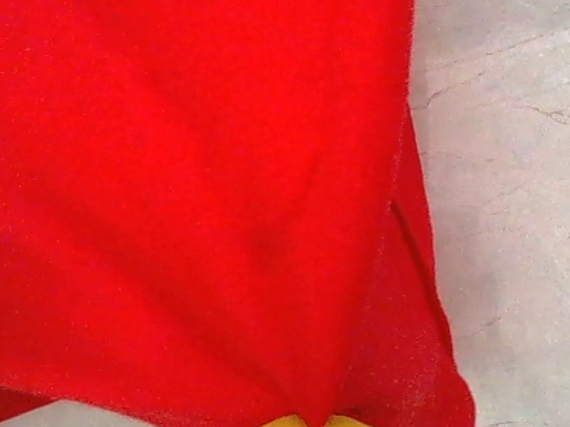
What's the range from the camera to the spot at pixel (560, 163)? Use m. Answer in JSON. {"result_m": 0.228}
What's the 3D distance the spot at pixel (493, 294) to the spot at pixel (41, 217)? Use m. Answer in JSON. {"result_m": 0.193}
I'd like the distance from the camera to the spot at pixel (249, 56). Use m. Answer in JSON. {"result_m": 0.232}
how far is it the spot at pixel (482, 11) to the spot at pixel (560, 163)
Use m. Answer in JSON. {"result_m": 0.074}
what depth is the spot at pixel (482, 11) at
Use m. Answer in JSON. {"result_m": 0.239}
